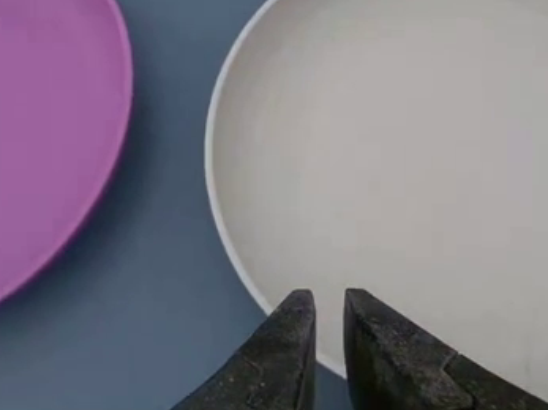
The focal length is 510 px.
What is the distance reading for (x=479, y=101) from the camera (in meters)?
0.214

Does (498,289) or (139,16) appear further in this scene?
(139,16)

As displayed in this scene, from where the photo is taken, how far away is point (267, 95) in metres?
0.211

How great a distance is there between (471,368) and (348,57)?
17.5 cm

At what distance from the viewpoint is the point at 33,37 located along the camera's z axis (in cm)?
23.5

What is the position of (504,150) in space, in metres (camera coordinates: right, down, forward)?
(0.094, -0.022, 0.207)

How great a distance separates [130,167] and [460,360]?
173mm

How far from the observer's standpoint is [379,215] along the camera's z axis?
0.658ft

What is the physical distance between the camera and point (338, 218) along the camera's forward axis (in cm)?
20.0

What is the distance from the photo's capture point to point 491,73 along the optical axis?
0.713 ft

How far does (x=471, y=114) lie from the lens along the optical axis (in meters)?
0.213

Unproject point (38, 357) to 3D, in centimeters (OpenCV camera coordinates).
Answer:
(-9.0, 5.8, 19.3)

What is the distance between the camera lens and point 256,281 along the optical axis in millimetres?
175

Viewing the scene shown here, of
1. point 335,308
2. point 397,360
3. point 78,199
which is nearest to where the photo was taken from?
point 397,360

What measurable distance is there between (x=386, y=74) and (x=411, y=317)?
0.103 meters

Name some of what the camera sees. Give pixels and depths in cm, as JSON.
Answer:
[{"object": "white plate", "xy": [479, 163], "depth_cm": 20.6}]

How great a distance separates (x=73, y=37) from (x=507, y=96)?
7.50 inches

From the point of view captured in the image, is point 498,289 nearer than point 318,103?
Yes
